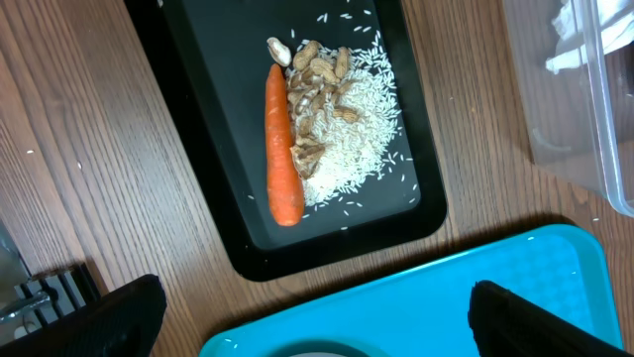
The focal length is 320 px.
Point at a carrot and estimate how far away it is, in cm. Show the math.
Location: (284, 188)
Edge pixels: (271, 67), (289, 225)
Apparent size = √((289 - 271)² + (225 - 67)²) = 159 px
True size ≈ 13.2 cm
Depth = focal length × true size / apparent size = 320 × 13.2 / 159 = 26.6 cm
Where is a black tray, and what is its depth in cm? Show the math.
Location: (203, 36)
Edge pixels: (183, 143), (418, 80)
Apparent size = √((418 - 183)² + (143 - 80)²) = 243 px
True size ≈ 19.3 cm
Depth = focal length × true size / apparent size = 320 × 19.3 / 243 = 25.4 cm
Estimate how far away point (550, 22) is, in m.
0.20
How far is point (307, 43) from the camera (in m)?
0.26
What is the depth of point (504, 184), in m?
0.30
